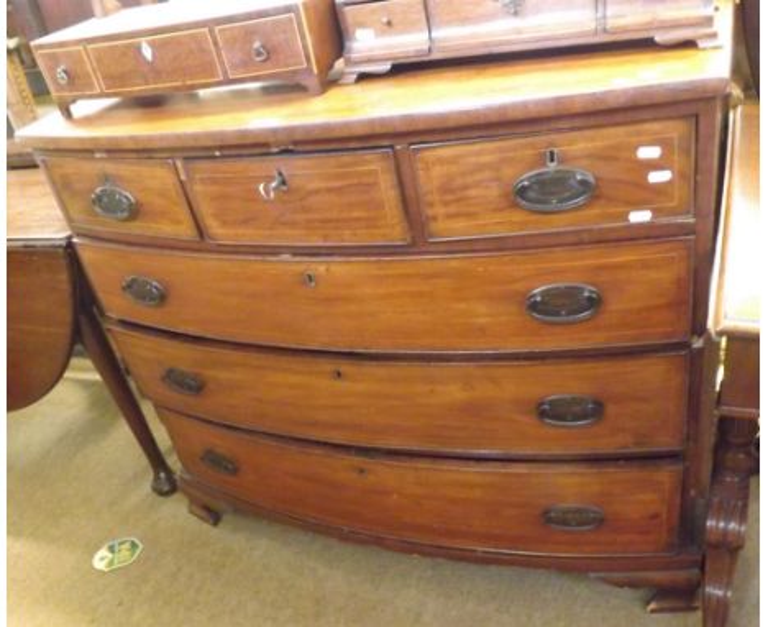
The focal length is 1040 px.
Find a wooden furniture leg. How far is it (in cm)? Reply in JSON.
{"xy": [122, 391], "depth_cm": 181.4}
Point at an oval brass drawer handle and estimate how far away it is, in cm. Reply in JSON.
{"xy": [553, 187], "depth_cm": 117.4}
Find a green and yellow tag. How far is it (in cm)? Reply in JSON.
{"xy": [117, 553], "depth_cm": 186.6}
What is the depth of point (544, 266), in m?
1.229
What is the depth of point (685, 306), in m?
1.220
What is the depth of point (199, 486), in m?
1.817
